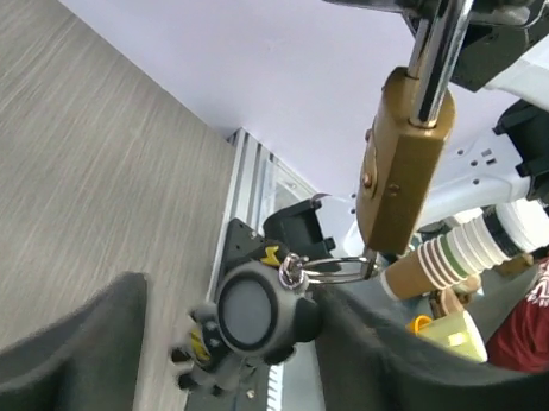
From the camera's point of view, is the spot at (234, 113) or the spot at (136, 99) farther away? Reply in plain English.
In terms of distance to the camera, between the spot at (136, 99) and the spot at (234, 113) the larger belongs to the spot at (234, 113).
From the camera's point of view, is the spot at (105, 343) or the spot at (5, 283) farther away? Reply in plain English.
In terms of distance to the camera, between the spot at (5, 283) and the spot at (105, 343) the larger belongs to the spot at (5, 283).
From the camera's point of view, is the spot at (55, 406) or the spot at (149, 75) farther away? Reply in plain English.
In terms of distance to the camera, between the spot at (149, 75) and the spot at (55, 406) the larger belongs to the spot at (149, 75).
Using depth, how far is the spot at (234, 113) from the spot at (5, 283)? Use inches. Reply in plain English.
A string stretched from the spot at (234, 113) to the spot at (5, 283) would measure 19.4 inches.
